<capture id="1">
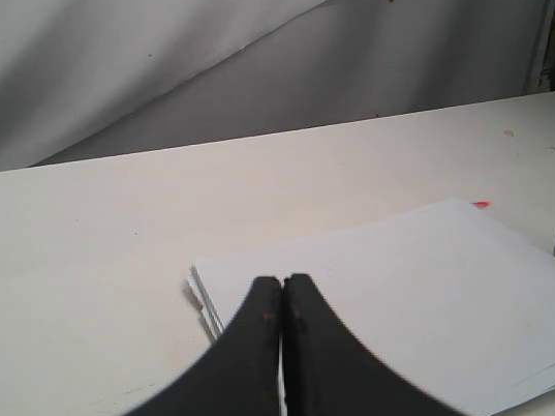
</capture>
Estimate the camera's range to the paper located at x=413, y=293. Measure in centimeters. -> 43.2 cm
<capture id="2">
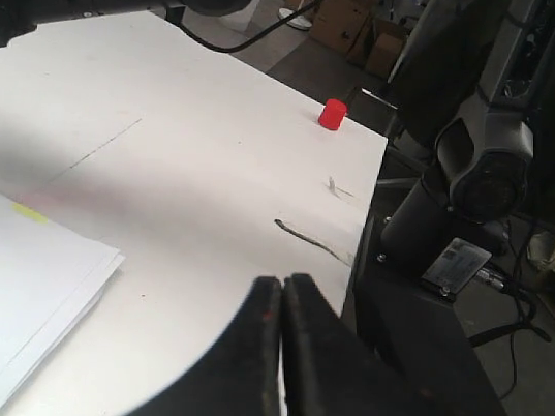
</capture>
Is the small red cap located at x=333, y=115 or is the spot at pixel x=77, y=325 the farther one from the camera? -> the small red cap located at x=333, y=115
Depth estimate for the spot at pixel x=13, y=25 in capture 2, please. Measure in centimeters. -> 34.2 cm
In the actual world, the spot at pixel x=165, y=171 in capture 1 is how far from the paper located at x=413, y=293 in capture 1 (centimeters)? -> 34.5 cm
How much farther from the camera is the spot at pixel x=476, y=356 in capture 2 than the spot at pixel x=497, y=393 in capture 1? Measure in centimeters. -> 14.8 cm
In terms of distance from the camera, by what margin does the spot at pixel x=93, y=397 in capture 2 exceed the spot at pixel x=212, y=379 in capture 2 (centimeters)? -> 26.2 cm
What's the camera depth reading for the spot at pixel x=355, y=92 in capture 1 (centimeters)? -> 102.1 cm
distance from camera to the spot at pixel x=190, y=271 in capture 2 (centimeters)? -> 44.4 cm
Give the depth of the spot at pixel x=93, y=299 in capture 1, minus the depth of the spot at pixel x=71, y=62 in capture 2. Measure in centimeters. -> -19.6 cm
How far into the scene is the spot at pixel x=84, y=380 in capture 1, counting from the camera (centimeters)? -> 35.3 cm
